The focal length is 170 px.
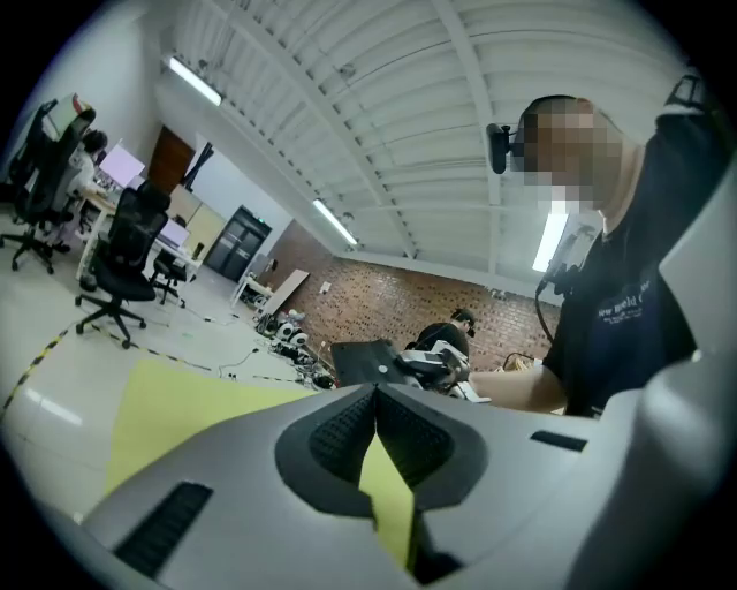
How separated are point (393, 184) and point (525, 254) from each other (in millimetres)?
1797

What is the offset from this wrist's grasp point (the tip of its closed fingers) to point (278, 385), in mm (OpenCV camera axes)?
(-908, 791, 1341)

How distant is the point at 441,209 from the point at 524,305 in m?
1.544

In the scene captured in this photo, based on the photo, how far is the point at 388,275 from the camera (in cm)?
296.3

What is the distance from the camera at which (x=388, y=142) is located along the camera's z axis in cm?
132.9

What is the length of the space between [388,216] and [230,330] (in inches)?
102.34

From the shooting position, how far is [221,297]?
2966 mm

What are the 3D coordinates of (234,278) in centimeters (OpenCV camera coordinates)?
(-507.6, -71.7, 543.2)

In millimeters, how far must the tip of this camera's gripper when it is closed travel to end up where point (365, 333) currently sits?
2617

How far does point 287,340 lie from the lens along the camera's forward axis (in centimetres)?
299.1

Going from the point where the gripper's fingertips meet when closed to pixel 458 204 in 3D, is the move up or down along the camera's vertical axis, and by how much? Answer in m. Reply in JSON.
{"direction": "up", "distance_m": 1.007}

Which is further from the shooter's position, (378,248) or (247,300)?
(247,300)

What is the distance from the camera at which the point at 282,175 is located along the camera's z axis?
235.0 centimetres

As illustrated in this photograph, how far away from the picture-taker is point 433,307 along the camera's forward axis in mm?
2323

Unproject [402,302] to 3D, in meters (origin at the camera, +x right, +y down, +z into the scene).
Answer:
(0.464, 0.074, 2.608)

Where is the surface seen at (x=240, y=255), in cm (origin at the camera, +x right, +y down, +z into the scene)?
(-483.9, -156.2, 541.1)

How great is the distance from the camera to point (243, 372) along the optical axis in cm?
128.9

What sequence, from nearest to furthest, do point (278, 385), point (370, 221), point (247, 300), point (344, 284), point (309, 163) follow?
point (278, 385)
point (309, 163)
point (370, 221)
point (344, 284)
point (247, 300)

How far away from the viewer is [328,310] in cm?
329.8

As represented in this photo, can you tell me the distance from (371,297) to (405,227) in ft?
4.142

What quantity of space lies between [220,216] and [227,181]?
2179mm

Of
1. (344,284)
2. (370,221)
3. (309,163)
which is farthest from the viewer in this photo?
(344,284)

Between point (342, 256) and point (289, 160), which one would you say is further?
point (342, 256)

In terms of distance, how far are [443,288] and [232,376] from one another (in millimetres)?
2608

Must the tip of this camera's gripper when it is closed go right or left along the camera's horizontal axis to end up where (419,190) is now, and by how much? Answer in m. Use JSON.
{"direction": "right", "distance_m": 0.528}

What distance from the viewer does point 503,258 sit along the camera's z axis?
6.392 ft

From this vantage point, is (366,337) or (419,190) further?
(366,337)
